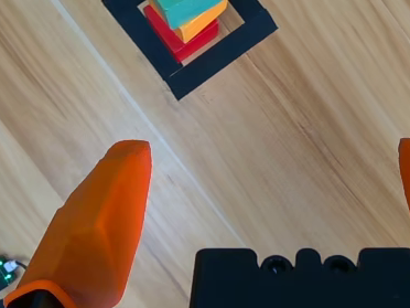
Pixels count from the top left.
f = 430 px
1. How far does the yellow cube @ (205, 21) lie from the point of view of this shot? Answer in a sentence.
The camera sees the yellow cube @ (205, 21) at a depth of 29.2 cm.
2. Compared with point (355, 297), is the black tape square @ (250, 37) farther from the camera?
yes
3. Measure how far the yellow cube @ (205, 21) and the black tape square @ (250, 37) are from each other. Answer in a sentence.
The straight-line distance between the yellow cube @ (205, 21) and the black tape square @ (250, 37) is 7.0 cm.
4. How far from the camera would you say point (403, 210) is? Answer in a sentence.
The distance from the camera to point (403, 210) is 35.3 cm.
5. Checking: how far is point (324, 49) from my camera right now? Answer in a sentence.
Point (324, 49) is at a depth of 35.0 cm.
